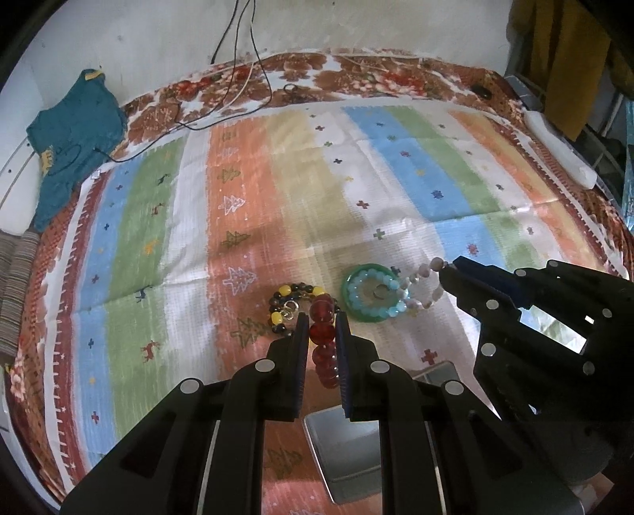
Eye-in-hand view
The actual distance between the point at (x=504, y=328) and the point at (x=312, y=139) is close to 450 mm.
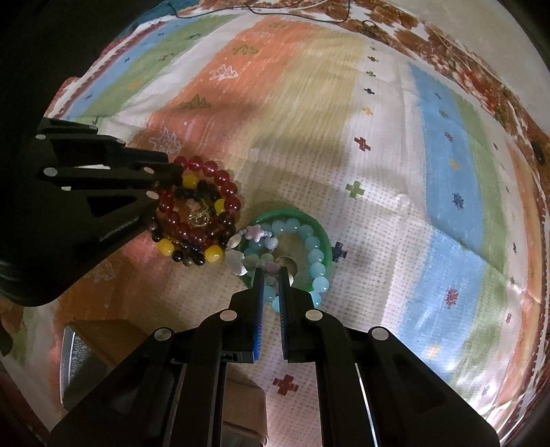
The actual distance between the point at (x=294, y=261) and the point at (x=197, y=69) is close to 282 mm.
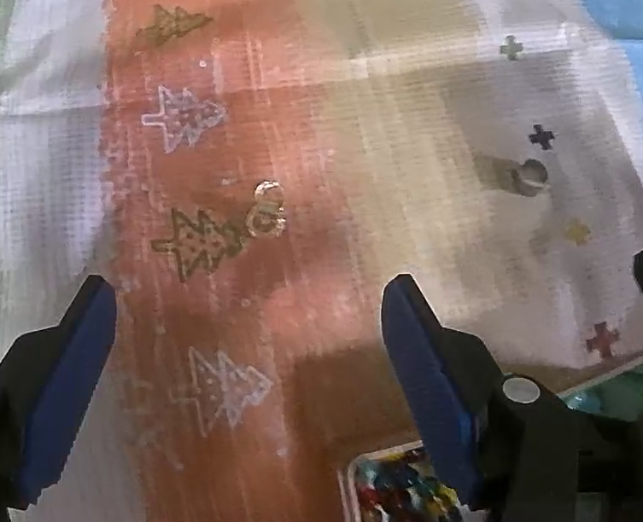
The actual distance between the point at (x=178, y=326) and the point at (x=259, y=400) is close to 47 mm.
